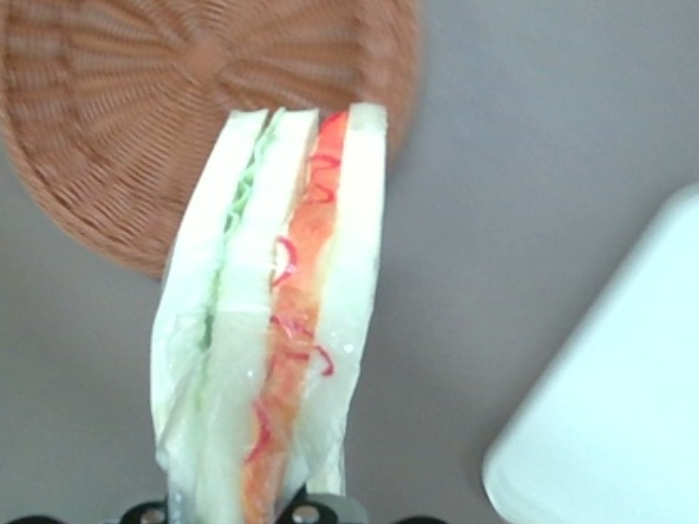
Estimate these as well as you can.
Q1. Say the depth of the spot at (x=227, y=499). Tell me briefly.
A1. About 4.7 inches.

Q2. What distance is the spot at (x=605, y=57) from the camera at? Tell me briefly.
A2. Close to 17.0 inches.

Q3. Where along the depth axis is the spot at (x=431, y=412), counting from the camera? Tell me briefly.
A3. About 18.6 inches from the camera.

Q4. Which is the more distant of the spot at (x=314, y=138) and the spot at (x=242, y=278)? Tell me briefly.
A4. I think the spot at (x=314, y=138).

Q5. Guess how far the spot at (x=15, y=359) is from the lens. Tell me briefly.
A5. Roughly 20.0 inches from the viewpoint.

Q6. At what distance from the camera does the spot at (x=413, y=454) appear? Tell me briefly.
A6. 18.9 inches from the camera.

